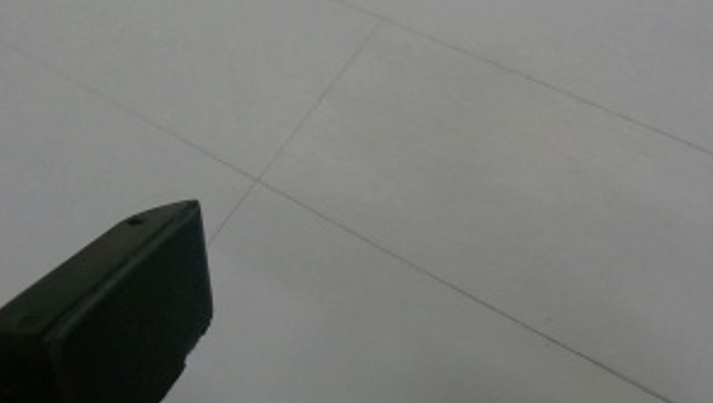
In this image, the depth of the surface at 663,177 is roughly 18 cm.
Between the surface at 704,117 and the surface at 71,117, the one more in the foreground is the surface at 704,117.
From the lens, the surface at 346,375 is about 17 cm away.
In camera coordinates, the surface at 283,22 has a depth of 24 cm.
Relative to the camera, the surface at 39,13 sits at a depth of 26 cm.
